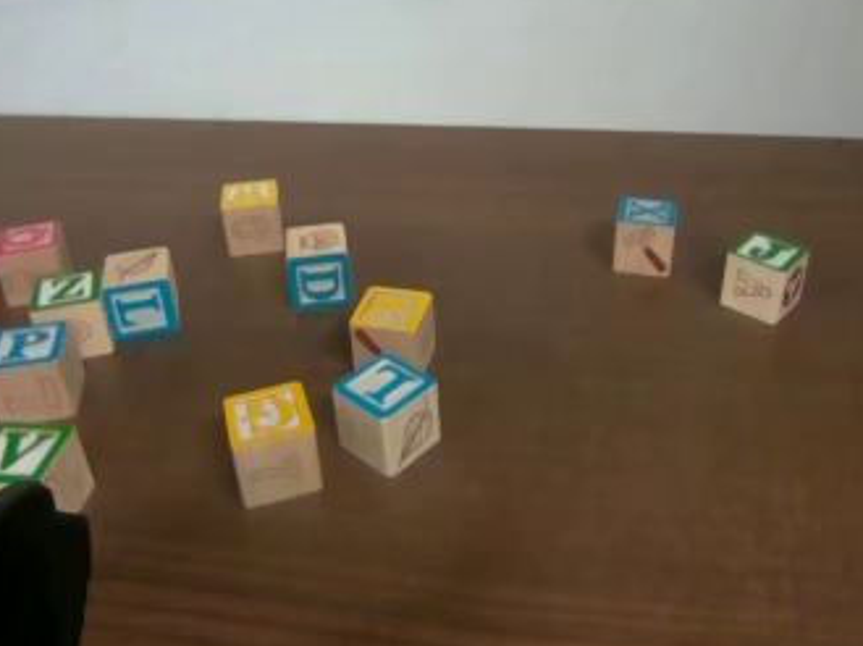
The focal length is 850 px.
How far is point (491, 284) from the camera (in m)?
0.455
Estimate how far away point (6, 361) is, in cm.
35.2
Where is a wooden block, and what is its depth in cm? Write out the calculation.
Location: (389, 392)
Edge pixels: (343, 447), (430, 379)
Span in pixels = √((430 − 343)² + (447 − 379)²) = 110 px
Physical span ≈ 4.6 cm
Distance = focal length × physical span ÷ span in pixels = 850 × 4.6 ÷ 110 = 35.5 cm
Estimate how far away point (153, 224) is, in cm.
51.6
